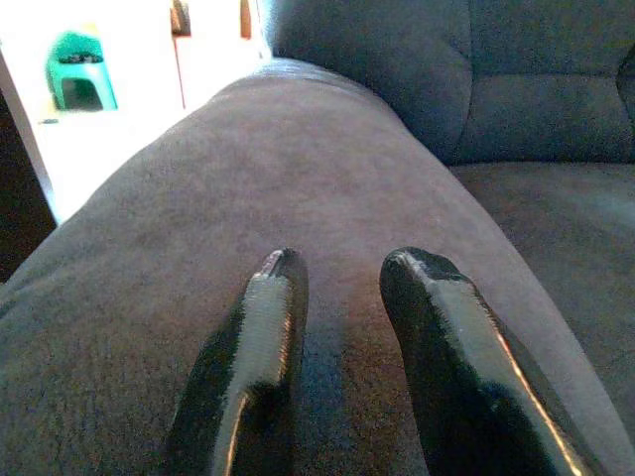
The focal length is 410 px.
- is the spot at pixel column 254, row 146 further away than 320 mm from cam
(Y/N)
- N.
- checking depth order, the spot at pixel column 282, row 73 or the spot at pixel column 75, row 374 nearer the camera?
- The spot at pixel column 75, row 374.
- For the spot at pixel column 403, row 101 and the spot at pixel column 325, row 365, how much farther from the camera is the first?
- 433 mm.
